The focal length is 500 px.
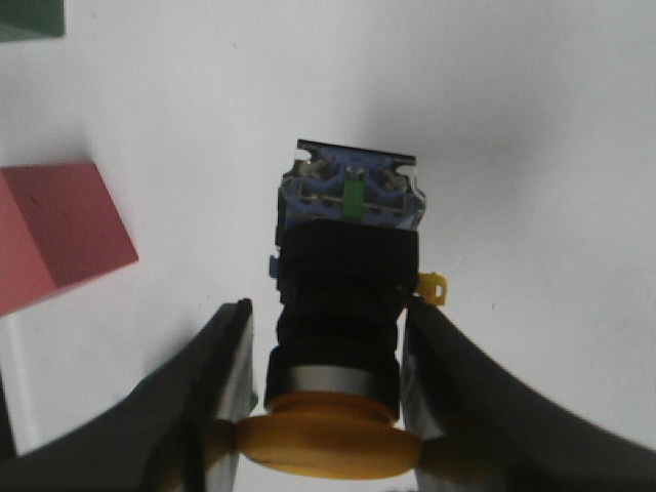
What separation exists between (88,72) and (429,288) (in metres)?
0.225

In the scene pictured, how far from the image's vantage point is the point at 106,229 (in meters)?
0.253

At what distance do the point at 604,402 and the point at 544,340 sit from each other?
0.036 m

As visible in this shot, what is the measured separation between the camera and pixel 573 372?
223 mm

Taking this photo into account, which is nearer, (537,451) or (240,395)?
(537,451)

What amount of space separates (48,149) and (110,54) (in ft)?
0.209

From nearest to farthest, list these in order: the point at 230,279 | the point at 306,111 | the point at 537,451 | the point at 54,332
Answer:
the point at 537,451, the point at 306,111, the point at 230,279, the point at 54,332

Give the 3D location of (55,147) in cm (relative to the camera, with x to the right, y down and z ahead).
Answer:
(-14.8, -4.1, 27.6)

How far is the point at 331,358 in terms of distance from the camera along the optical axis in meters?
0.099

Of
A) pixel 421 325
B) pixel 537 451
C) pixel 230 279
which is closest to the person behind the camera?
pixel 537 451

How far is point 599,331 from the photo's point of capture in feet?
0.713

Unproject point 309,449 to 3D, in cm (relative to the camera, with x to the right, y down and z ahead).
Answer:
(-0.3, 3.8, 8.6)

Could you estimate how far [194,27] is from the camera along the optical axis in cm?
24.6

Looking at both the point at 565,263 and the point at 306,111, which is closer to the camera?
the point at 565,263

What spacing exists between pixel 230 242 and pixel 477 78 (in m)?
0.141

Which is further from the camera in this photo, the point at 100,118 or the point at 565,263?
the point at 100,118

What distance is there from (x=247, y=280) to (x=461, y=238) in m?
0.109

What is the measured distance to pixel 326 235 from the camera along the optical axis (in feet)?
0.375

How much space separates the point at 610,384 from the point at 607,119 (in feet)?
0.371

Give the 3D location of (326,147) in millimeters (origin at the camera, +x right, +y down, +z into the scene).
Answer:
(-1, -20, 129)

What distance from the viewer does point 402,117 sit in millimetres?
225

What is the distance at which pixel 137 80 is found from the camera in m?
0.258

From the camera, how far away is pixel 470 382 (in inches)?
3.19
